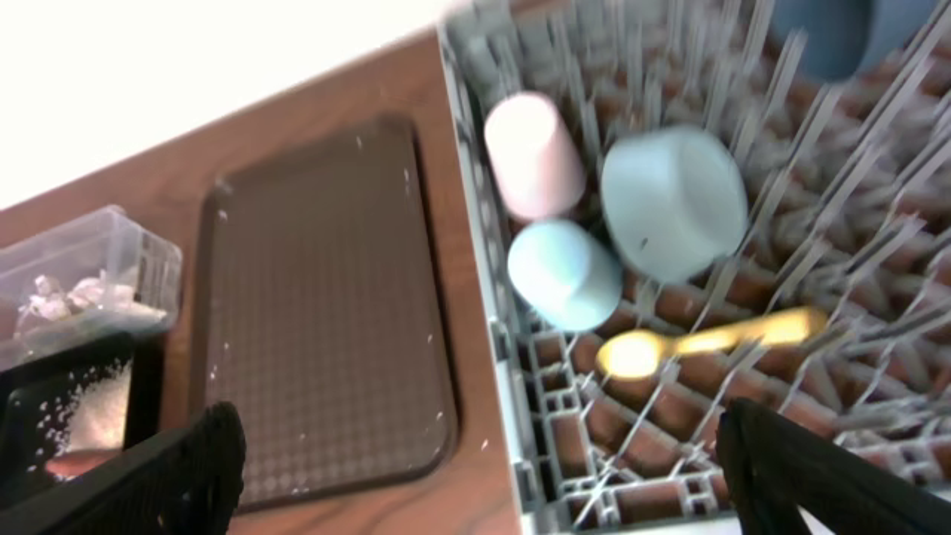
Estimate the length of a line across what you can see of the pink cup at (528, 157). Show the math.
Actual span ≈ 6.3 cm
Opposite edges: (493, 169), (572, 143)
Apparent span = sqrt((572 - 493)^2 + (169 - 143)^2) = 83 px
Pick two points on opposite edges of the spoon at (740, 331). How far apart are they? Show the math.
Actual span ≈ 16.6 cm
Opposite edges: (598, 363), (822, 313)
Apparent span = sqrt((822 - 598)^2 + (363 - 313)^2) = 230 px
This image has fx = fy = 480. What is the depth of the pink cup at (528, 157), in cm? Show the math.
Depth = focal length * actual span / apparent span = 480 * 6.3 / 83 = 36.4 cm
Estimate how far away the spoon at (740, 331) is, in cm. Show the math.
Depth = focal length * actual span / apparent span = 480 * 16.6 / 230 = 34.6 cm
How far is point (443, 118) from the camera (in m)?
0.553
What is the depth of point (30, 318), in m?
0.652
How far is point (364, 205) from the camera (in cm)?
54.3
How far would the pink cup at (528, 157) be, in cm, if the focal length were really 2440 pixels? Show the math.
Depth = focal length * actual span / apparent span = 2440 * 6.3 / 83 = 185.2 cm
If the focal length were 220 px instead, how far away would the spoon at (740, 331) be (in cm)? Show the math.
Depth = focal length * actual span / apparent span = 220 * 16.6 / 230 = 15.9 cm
